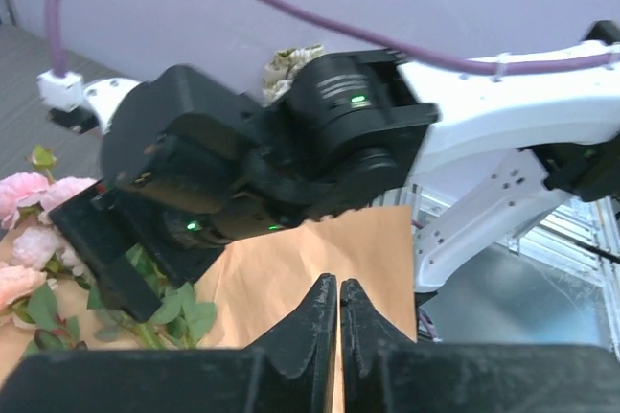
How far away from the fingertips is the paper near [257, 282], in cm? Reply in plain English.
Straight-line range from the fingertips to the paper near [257, 282]: 40.7 cm.
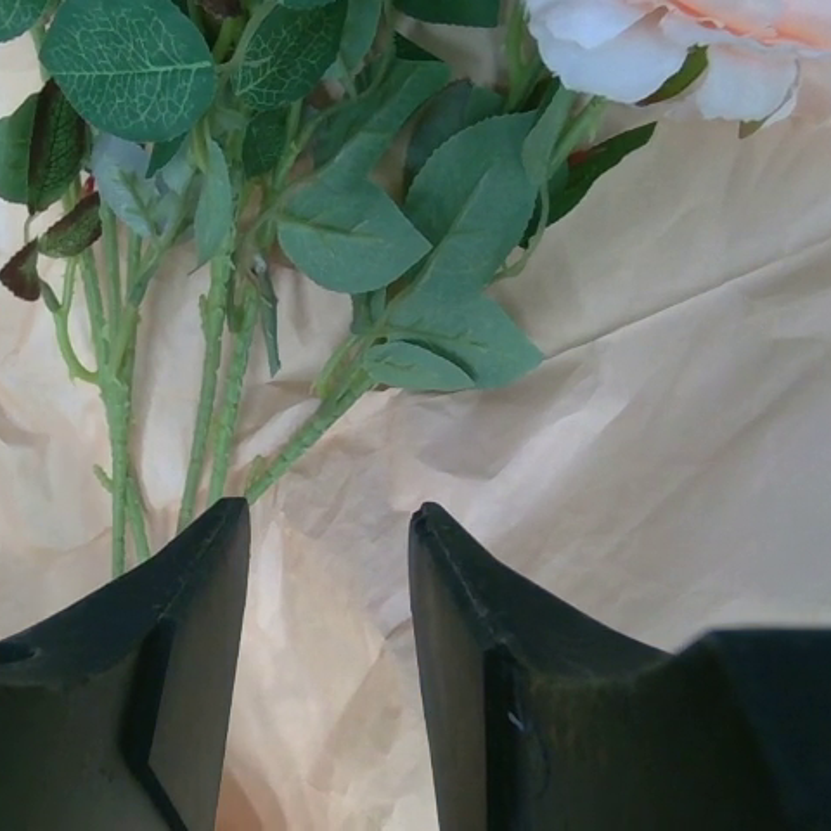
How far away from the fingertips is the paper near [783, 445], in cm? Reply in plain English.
Straight-line range from the fingertips to the paper near [783, 445]: 10.8 cm.
